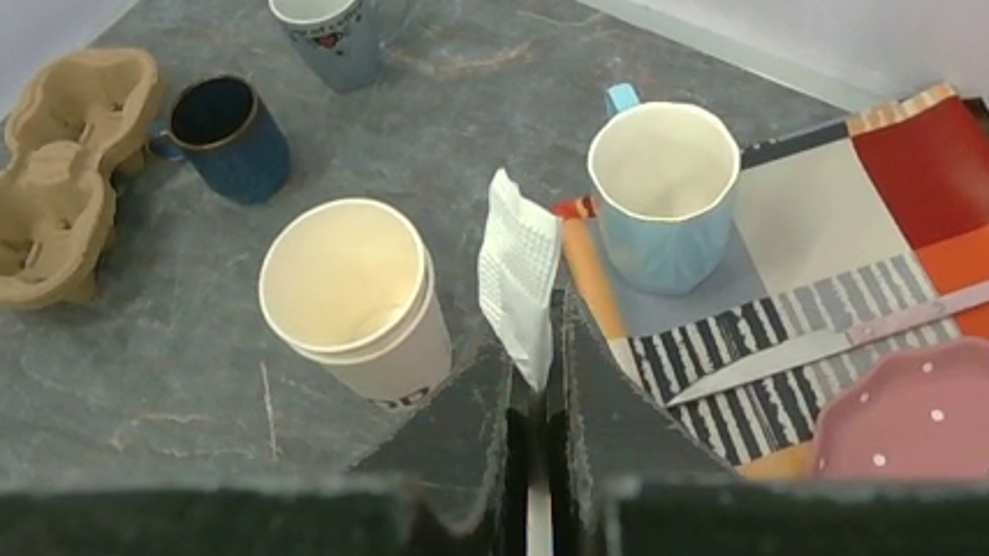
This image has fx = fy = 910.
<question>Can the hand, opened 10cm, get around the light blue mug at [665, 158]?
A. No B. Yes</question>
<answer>B</answer>
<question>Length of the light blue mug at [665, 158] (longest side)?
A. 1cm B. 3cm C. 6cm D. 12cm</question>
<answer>D</answer>
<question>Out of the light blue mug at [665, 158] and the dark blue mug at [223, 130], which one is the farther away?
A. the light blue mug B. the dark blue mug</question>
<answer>B</answer>
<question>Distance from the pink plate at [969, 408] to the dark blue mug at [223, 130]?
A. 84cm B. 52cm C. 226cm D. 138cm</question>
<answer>B</answer>
